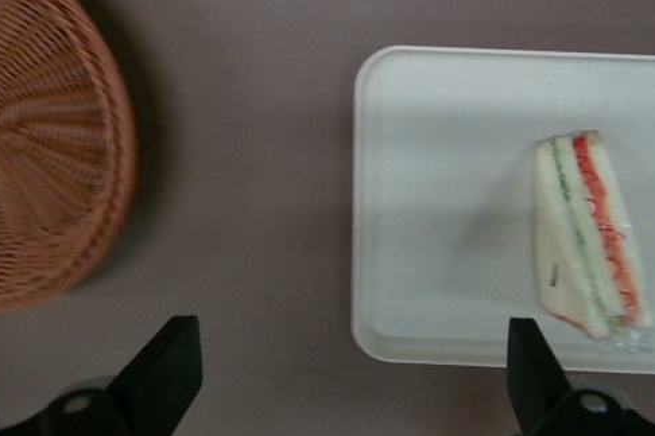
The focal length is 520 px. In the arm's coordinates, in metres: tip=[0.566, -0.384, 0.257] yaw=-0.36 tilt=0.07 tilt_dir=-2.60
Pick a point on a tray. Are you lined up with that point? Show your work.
Tray: at (434, 230)
Where the gripper would land: (394, 152)
Error right in the image ≈ 0.032 m
Error up in the image ≈ -0.065 m
Image right, in the arm's axes = (cos(yaw), sin(yaw)) = (cos(-0.36), sin(-0.36)) = (0.936, -0.352)
Image up, in the arm's axes = (-sin(yaw), cos(yaw)) = (0.352, 0.936)
Move = error right * image right + error up * image up = 0.032 * (0.936, -0.352) + (-0.065) * (0.352, 0.936) = (0.007, -0.072) m
Target = tip + move = (0.566, -0.384) + (0.007, -0.072) = (0.573, -0.456) m
Length of the move = sqrt(0.007^2 + (-0.072)^2) = 0.072 m
Lined up (within 0.02 m)? 0.072 >= 0.02, so no
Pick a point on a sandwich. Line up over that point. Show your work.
Sandwich: at (590, 236)
Where the gripper would land: (394, 152)
Error right in the image ≈ 0.132 m
Error up in the image ≈ -0.041 m
Image right, in the arm's axes = (cos(yaw), sin(yaw)) = (cos(-0.36), sin(-0.36)) = (0.936, -0.352)
Image up, in the arm's axes = (-sin(yaw), cos(yaw)) = (0.352, 0.936)
Move = error right * image right + error up * image up = 0.132 * (0.936, -0.352) + (-0.041) * (0.352, 0.936) = (0.109, -0.085) m
Target = tip + move = (0.566, -0.384) + (0.109, -0.085) = (0.675, -0.469) m
Length of the move = sqrt(0.109^2 + (-0.085)^2) = 0.138 m
Already lined up (within 0.02 m)? 0.138 >= 0.02, so no
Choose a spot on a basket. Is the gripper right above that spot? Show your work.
Basket: at (37, 116)
Where the gripper would land: (394, 152)
Error right in the image ≈ -0.272 m
Error up in the image ≈ 0.031 m
Image right, in the arm's axes = (cos(yaw), sin(yaw)) = (cos(-0.36), sin(-0.36)) = (0.936, -0.352)
Image up, in the arm's axes = (-sin(yaw), cos(yaw)) = (0.352, 0.936)
Move = error right * image right + error up * image up = -0.272 * (0.936, -0.352) + 0.031 * (0.352, 0.936) = (-0.244, 0.125) m
Target = tip + move = (0.566, -0.384) + (-0.244, 0.125) = (0.322, -0.259) m
Length of the move = sqrt((-0.244)^2 + 0.125^2) = 0.274 m
Lined up (within 0.02 m)? 0.274 >= 0.02, so no
